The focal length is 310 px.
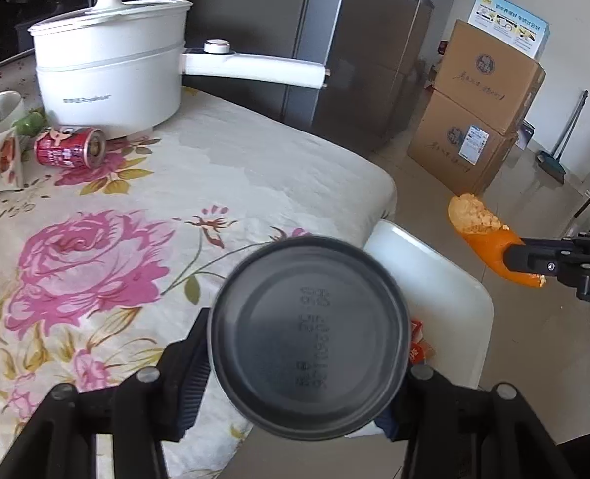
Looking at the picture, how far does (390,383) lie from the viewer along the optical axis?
0.242 ft

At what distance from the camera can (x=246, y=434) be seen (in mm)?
174

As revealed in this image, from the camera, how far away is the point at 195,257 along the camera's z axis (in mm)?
248

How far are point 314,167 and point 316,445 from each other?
43.2 cm

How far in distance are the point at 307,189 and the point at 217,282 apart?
15.6 cm

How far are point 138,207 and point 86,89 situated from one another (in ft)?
0.55

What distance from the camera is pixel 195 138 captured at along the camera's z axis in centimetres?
37.6

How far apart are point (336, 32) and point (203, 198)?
14.57 inches

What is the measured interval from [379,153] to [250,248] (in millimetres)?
943

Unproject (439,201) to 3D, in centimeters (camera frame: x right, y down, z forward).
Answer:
(50.5, -13.2, 97.0)

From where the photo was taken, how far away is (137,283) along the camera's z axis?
0.717ft

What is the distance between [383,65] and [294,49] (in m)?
0.29

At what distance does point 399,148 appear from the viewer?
3.814 feet

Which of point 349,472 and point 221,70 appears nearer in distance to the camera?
point 221,70

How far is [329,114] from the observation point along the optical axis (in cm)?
59.0

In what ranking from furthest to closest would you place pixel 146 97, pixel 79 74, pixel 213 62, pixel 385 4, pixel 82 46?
1. pixel 385 4
2. pixel 213 62
3. pixel 146 97
4. pixel 79 74
5. pixel 82 46

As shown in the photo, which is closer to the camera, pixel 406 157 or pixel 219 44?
pixel 219 44

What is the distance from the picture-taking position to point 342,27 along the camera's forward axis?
0.43 meters

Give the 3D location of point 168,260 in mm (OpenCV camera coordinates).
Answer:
(-105, 17, 240)

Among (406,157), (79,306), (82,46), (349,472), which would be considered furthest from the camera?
(406,157)

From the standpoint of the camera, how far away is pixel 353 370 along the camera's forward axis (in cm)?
7.5

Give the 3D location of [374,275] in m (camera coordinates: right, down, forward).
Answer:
(0.022, 0.010, 0.084)

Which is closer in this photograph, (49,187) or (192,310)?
(192,310)
